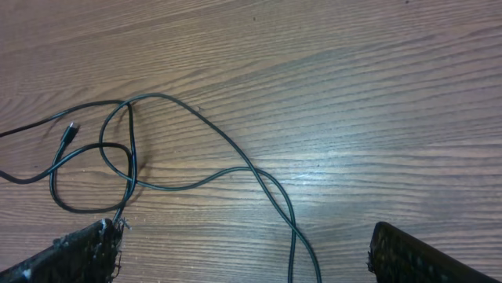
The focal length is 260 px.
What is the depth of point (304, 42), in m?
0.30
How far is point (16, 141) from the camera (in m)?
0.38
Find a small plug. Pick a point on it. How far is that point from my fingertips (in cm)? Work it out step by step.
Where the fingertips would meet: at (248, 234), depth ≈ 9.5 cm
Small plug: at (72, 130), depth ≈ 35.5 cm
Forward = object depth − fingertip depth = 35.5 − 9.5 = 26.0 cm
Right of the fingertips ≈ -24.8 cm
Down from the fingertips ≈ -4.9 cm
Straight-line distance = √(forward² + right² + down²) = √(26.0² + (-24.8)² + (-4.9)²) = 36.3 cm
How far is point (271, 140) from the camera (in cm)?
28.7
